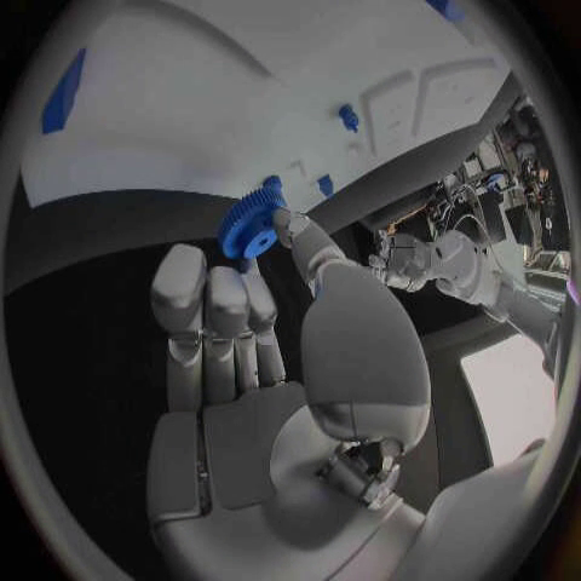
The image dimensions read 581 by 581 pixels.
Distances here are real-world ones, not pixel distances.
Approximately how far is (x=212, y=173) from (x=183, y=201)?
4.7 centimetres

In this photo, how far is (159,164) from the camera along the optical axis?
0.086 metres

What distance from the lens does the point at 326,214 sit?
1.319 ft

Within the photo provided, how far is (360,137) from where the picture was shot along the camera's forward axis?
14.4 cm

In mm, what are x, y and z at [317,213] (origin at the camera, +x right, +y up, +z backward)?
(77, 144, -366)

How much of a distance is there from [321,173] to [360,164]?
2.59 inches

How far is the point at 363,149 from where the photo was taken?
16.7cm

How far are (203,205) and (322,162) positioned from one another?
0.151 meters

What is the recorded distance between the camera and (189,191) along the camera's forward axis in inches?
5.26

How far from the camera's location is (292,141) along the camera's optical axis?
12.8cm

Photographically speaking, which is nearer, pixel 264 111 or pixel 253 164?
pixel 264 111

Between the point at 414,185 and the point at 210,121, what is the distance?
588 millimetres

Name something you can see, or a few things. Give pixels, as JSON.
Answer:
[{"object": "gear", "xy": [251, 223]}]

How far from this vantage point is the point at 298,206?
276 mm

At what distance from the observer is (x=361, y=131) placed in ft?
0.438

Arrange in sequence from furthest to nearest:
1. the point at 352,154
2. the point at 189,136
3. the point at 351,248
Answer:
1. the point at 351,248
2. the point at 352,154
3. the point at 189,136

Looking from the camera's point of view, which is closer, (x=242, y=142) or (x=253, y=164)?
(x=242, y=142)

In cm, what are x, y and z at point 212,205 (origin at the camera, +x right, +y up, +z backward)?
(-8.8, 8.1, -17.4)
